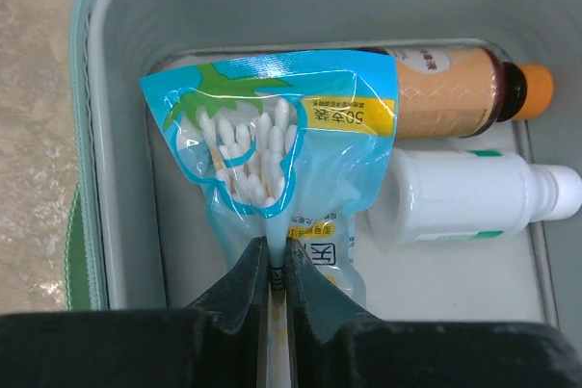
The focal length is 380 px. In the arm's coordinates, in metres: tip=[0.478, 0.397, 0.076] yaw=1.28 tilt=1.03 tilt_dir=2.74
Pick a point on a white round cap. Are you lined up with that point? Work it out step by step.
White round cap: pixel (568, 180)
Spot straight below the gripper: (277, 246)
Gap right in the picture ≈ 0.143 m
Gap up in the picture ≈ 0.031 m
Picture right, in the arm's axes = (cos(yaw), sin(yaw)) = (cos(1.28), sin(1.28)) = (0.287, 0.958)
Picture up, in the arm's axes = (-sin(yaw), cos(yaw)) = (-0.958, 0.287)
Move = gap right × picture right + gap up × picture up = 0.143 × (0.287, 0.958) + 0.031 × (-0.958, 0.287) = (0.011, 0.146) m
New position = tip + move = (0.478, 0.397) + (0.011, 0.146) = (0.489, 0.543) m
Distance to move = √(0.011² + 0.146²) = 0.146 m
Lined up (within 0.02 m)? 0.146 ≥ 0.02, so no
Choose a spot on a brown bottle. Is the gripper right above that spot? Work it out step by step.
Brown bottle: pixel (454, 90)
Spot straight below the gripper: (277, 246)
Gap right in the picture ≈ 0.077 m
Gap up in the picture ≈ 0.067 m
Picture right, in the arm's axes = (cos(yaw), sin(yaw)) = (cos(1.28), sin(1.28)) = (0.287, 0.958)
Picture up, in the arm's axes = (-sin(yaw), cos(yaw)) = (-0.958, 0.287)
Move = gap right × picture right + gap up × picture up = 0.077 × (0.287, 0.958) + 0.067 × (-0.958, 0.287) = (-0.042, 0.093) m
New position = tip + move = (0.478, 0.397) + (-0.042, 0.093) = (0.436, 0.490) m
Distance to move = √((-0.042)² + 0.093²) = 0.102 m
Lined up (within 0.02 m)? 0.102 ≥ 0.02, so no
